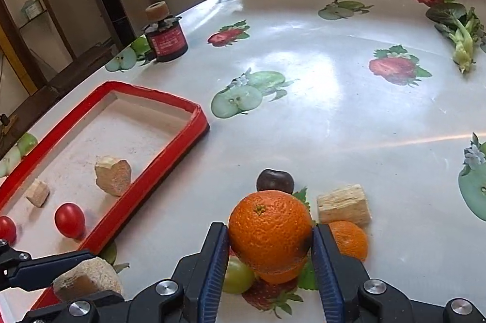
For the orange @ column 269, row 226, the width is 3.4 centimeters.
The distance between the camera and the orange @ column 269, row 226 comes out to 11.2 centimeters.
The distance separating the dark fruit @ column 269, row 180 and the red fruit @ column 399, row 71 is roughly 21.2 centimeters.
